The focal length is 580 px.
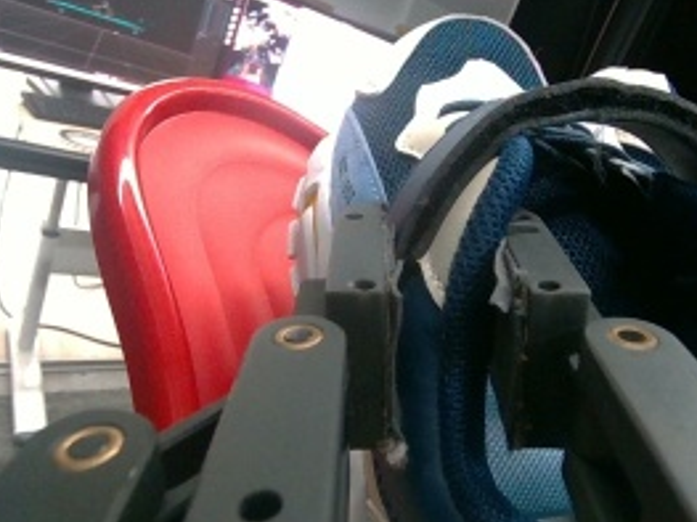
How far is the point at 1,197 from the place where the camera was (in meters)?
1.729

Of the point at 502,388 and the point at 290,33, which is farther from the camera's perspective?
the point at 290,33

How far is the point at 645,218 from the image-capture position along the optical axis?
12.6 centimetres

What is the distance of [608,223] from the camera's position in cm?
13.9

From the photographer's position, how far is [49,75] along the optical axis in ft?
4.587

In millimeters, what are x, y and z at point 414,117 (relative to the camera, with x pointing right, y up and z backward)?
(20, 42, -166)

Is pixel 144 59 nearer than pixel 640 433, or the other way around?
pixel 640 433

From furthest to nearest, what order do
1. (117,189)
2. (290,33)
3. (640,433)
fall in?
(290,33), (117,189), (640,433)

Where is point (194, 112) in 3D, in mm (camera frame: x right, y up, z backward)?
(-63, 61, -244)

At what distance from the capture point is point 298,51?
67.81 inches

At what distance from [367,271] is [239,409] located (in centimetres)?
3.3

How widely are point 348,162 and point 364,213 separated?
43 millimetres

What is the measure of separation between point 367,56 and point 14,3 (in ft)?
3.032

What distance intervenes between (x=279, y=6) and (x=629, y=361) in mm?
1764

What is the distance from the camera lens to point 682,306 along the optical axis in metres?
0.119

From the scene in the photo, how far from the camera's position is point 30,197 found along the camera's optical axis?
163.1 cm

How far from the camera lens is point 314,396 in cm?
6.7

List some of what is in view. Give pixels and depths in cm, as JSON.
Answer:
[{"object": "red rack", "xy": [184, 226], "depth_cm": 21.2}]
